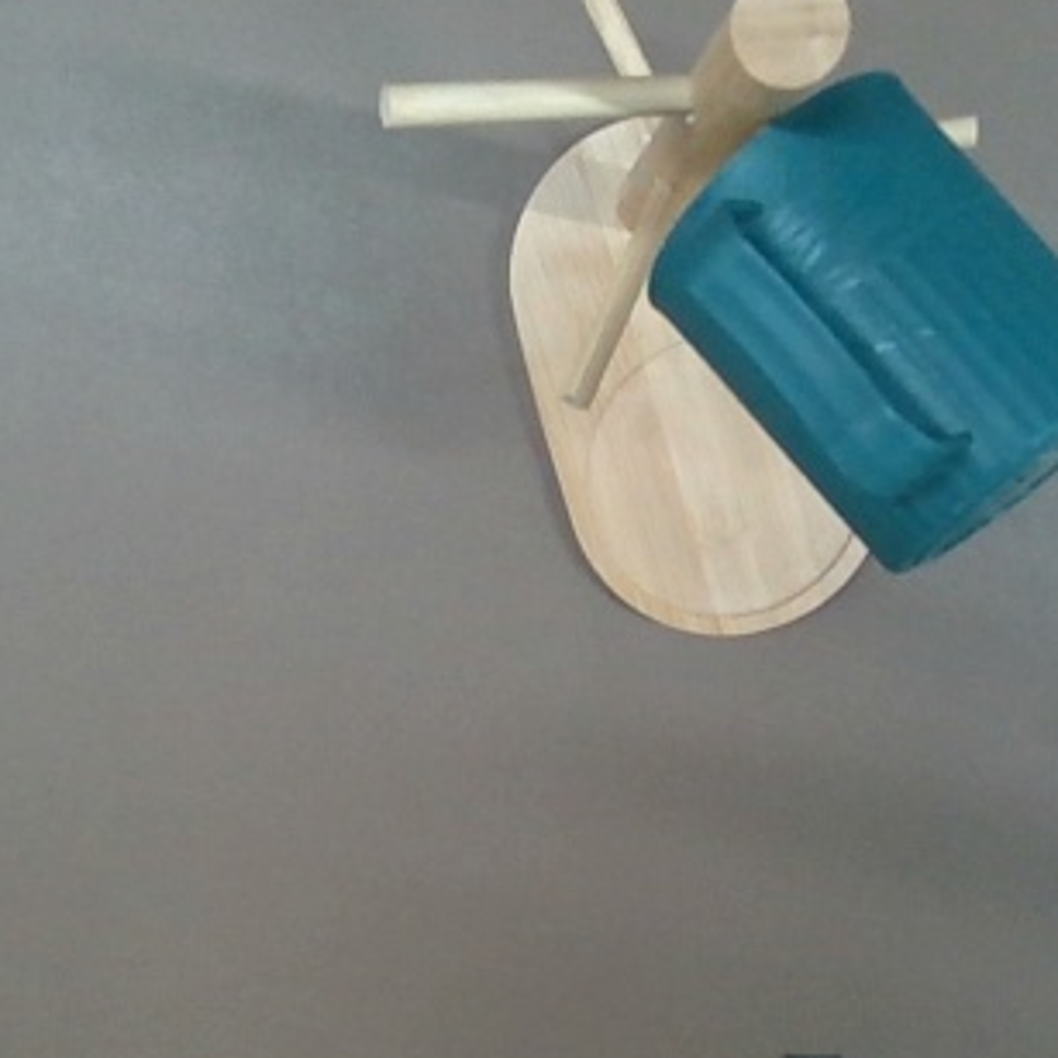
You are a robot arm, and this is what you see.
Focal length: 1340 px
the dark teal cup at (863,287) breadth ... 10 cm
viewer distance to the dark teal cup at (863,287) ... 29 cm
